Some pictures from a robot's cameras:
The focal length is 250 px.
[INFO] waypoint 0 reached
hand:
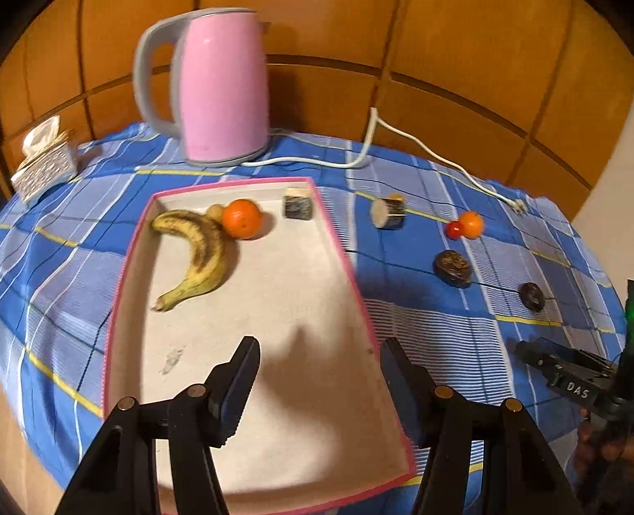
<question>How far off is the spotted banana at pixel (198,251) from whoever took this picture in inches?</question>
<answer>7.8 in.</answer>
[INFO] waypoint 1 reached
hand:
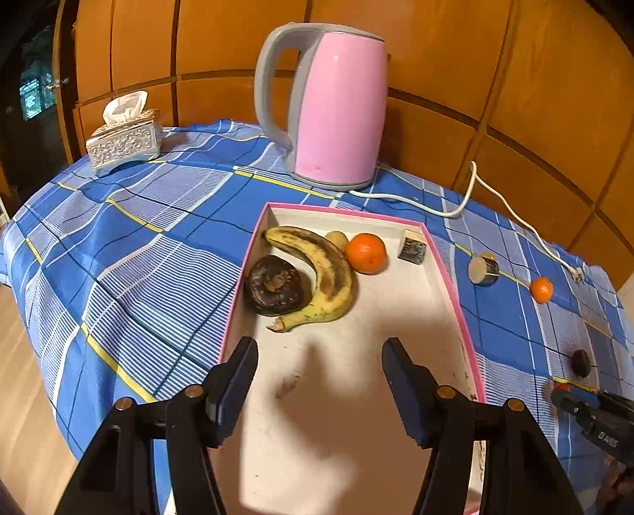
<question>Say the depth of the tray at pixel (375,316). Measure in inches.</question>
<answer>8.5 in.</answer>
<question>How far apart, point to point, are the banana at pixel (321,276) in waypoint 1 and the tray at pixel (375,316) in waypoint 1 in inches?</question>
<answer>2.4 in.</answer>
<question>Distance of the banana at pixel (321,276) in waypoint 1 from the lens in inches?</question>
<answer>8.4 in.</answer>
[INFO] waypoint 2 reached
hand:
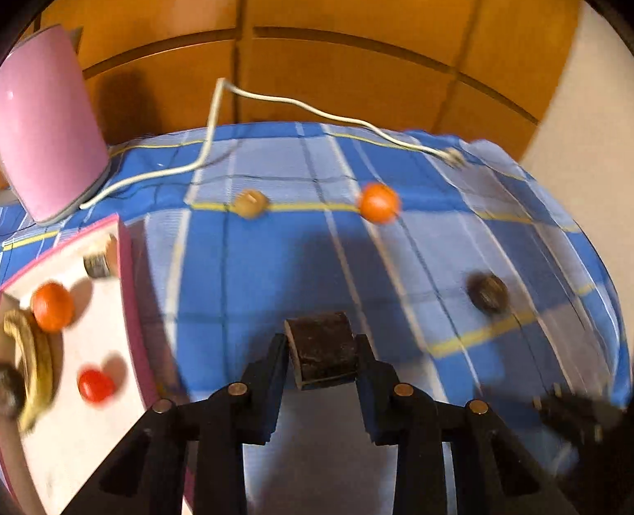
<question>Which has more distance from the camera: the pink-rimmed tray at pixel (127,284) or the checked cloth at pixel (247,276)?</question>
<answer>The checked cloth.</answer>
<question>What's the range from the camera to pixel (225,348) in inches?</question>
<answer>5.6 in.</answer>
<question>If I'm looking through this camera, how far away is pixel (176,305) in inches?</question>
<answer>5.9 in.</answer>
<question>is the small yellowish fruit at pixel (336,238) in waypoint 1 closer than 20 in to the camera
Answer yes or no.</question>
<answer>Yes.</answer>
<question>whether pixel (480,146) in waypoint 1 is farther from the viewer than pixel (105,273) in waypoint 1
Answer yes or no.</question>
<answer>Yes.</answer>
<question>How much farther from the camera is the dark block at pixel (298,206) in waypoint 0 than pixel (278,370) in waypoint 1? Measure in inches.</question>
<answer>3.3 in.</answer>
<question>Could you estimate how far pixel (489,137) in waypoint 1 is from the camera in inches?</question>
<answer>14.9 in.</answer>
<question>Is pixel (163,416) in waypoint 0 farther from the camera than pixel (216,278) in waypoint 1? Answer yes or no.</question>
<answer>No.</answer>
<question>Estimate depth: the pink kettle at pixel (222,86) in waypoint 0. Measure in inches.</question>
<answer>9.9 in.</answer>
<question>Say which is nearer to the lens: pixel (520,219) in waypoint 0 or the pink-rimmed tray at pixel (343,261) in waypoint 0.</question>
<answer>The pink-rimmed tray at pixel (343,261) in waypoint 0.</answer>
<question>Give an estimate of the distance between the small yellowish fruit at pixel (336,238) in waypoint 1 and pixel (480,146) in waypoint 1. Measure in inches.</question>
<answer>15.9 in.</answer>
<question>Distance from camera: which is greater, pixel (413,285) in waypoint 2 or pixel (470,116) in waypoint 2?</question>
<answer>Pixel (470,116) in waypoint 2.</answer>
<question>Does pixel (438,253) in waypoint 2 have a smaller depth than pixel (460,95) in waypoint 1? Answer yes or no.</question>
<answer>Yes.</answer>
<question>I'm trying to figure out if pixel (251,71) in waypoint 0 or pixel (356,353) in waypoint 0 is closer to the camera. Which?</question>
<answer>Pixel (356,353) in waypoint 0.</answer>
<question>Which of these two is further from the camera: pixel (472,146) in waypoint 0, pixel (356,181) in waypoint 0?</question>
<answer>Pixel (472,146) in waypoint 0.</answer>
